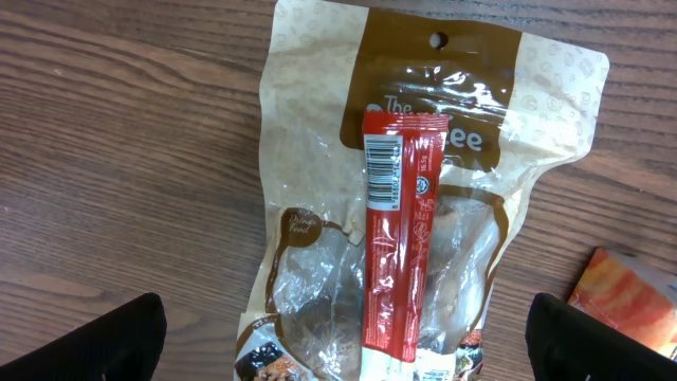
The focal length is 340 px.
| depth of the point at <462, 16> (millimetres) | 155 |
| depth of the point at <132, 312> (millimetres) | 84 |
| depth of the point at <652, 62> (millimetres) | 153 |
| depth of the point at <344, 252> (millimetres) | 176 |
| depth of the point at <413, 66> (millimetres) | 150 |
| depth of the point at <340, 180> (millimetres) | 159 |
